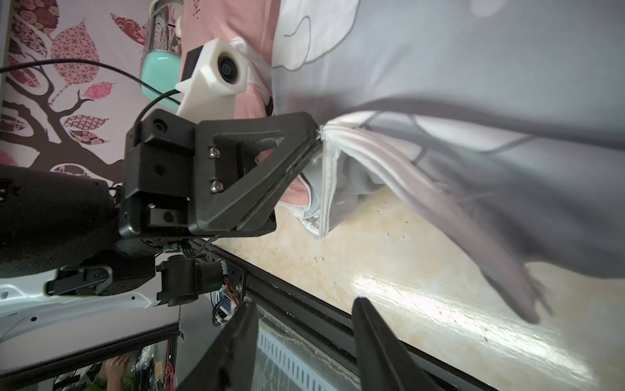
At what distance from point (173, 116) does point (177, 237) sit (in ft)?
0.23

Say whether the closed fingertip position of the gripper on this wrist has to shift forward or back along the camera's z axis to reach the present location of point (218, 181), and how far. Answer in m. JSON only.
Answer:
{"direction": "forward", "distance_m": 0.037}

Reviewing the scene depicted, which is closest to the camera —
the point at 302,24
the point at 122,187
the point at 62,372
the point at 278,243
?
the point at 122,187

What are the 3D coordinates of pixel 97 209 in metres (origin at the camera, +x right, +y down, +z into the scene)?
(-0.147, 0.012, 0.154)

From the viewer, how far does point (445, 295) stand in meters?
0.22

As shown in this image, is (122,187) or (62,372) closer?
(122,187)

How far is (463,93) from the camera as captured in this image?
0.315ft

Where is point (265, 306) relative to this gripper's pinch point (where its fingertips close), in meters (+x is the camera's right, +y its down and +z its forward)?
(-0.080, 0.156, 0.329)

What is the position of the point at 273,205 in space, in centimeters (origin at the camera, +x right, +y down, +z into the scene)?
(-2.2, 0.9, 14.7)

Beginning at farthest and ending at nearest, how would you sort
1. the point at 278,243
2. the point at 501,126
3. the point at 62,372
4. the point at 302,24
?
the point at 62,372 > the point at 278,243 > the point at 302,24 > the point at 501,126

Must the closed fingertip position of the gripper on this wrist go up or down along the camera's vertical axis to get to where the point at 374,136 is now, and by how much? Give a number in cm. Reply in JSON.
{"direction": "up", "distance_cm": 7.5}

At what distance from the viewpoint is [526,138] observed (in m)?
0.08

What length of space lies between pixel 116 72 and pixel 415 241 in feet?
2.77

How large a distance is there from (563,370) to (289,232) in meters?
0.33

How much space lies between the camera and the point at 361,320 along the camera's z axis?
84 millimetres

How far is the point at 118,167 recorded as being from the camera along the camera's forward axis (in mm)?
641

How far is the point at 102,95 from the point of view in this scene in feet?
2.00

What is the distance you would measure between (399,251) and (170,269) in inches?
16.68

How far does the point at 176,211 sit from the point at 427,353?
264 millimetres

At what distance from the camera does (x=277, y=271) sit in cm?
41.1

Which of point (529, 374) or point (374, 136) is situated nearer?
point (374, 136)

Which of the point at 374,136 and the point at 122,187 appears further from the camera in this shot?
the point at 122,187

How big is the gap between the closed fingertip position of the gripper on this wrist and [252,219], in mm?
70

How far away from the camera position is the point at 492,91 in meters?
0.09

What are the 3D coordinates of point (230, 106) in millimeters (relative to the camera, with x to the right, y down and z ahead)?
(-65, -68, 189)

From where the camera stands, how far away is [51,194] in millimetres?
136

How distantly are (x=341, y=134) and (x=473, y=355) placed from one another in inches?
9.03
